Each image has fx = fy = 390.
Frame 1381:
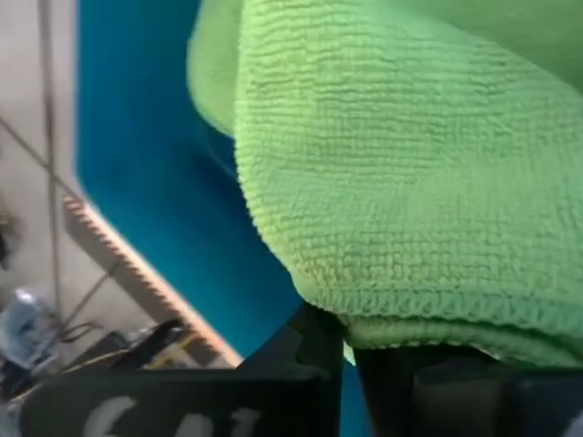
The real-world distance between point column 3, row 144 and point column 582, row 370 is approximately 3.48 m.
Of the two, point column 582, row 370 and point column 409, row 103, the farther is point column 409, row 103.
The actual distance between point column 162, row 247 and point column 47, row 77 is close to 2.31 m.
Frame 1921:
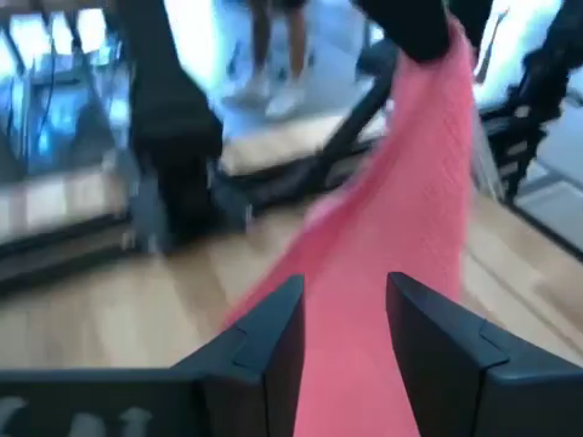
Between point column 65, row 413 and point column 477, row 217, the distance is 0.51 m.
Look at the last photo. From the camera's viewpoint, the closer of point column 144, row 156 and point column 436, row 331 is point column 436, row 331.
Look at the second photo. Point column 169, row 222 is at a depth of 0.45 m.
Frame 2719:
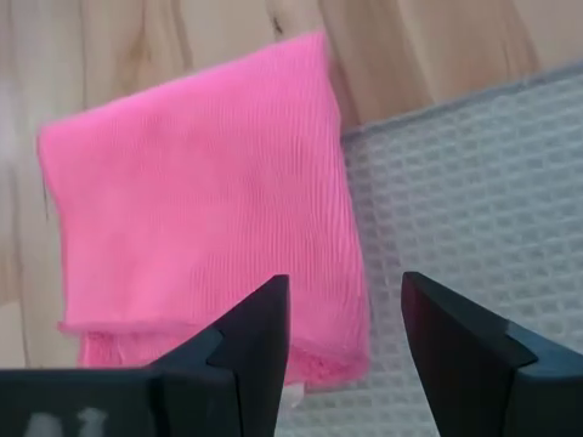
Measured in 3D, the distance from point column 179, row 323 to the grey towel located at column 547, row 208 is 0.16 m.
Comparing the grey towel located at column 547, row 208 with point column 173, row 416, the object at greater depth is the grey towel located at column 547, row 208.
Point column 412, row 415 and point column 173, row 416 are 0.14 m apart.
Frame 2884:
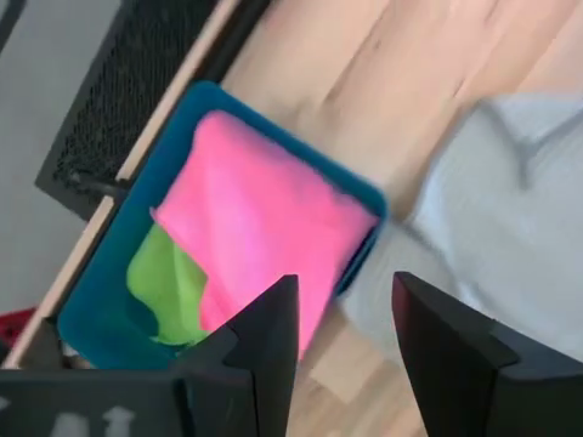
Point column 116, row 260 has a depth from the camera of 0.36 m.
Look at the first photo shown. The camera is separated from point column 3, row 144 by 2.81 m.
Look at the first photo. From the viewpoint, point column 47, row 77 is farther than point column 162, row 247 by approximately 1.85 m.
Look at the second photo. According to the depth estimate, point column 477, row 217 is 0.48 m from the camera.
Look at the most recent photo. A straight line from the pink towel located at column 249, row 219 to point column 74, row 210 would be 0.57 m long.
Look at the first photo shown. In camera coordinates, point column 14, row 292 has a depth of 3.96 m.
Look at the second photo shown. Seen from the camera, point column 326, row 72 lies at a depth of 2.65 m.
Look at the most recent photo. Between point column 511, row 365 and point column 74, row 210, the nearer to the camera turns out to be point column 511, row 365.
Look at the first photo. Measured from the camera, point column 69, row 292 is 3.66 m away.
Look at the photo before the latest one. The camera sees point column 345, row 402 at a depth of 0.16 m.
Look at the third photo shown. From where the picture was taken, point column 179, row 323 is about 0.18 m away.
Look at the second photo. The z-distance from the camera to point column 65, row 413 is 0.04 m.
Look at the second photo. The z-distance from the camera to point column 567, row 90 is 0.67 m.
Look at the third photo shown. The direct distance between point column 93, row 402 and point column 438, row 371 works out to 0.07 m.
